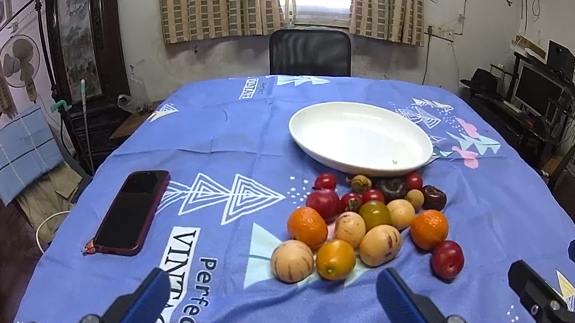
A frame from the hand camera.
Exceeds 2 cm in width: the yellow-orange tomato @ (335, 259)?

yes

camera to the pale striped melon @ (293, 261) distance pls
Tell me briefly.

22.1 cm from the camera.

The red plum @ (447, 259) or the empty white plate @ (361, 138), which one's closer? Tell me briefly.

The red plum.

